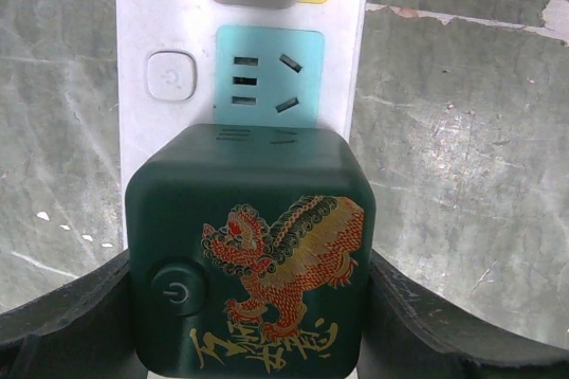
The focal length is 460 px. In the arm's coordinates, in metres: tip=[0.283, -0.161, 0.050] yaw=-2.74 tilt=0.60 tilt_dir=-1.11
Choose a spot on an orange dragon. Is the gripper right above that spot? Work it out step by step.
Orange dragon: pixel (287, 255)
Where the gripper would land: (256, 245)
Gap right in the image ≈ 0.011 m
Gap up in the image ≈ 0.017 m (measured parallel to the ground, though from here the point appears below the landing spot)
Image right, in the arm's axes = (cos(yaw), sin(yaw)) = (cos(-2.74), sin(-2.74)) = (-0.920, -0.391)
Image up, in the arm's axes = (-sin(yaw), cos(yaw)) = (0.391, -0.920)
Move = gap right * image right + gap up * image up = 0.011 * (-0.920, -0.391) + 0.017 * (0.391, -0.920) = (-0.003, -0.020) m
Target = tip + move = (0.283, -0.161) + (-0.003, -0.020) = (0.280, -0.181) m
Length of the move = sqrt((-0.003)^2 + (-0.020)^2) = 0.02022 m
Lined up (within 0.02 m)? 0.02022 >= 0.02, so no
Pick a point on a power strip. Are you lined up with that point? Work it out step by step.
Power strip: pixel (171, 19)
Where the gripper would land: (256, 245)
Gap right in the image ≈ -0.028 m
Gap up in the image ≈ 0.070 m
Image right, in the arm's axes = (cos(yaw), sin(yaw)) = (cos(-2.74), sin(-2.74)) = (-0.920, -0.391)
Image up, in the arm's axes = (-sin(yaw), cos(yaw)) = (0.391, -0.920)
Move = gap right * image right + gap up * image up = -0.028 * (-0.920, -0.391) + 0.070 * (0.391, -0.920) = (0.053, -0.053) m
Target = tip + move = (0.283, -0.161) + (0.053, -0.053) = (0.336, -0.214) m
Length of the move = sqrt(0.053^2 + (-0.053)^2) = 0.075 m
Lined up (within 0.02 m)? 0.075 >= 0.02, so no
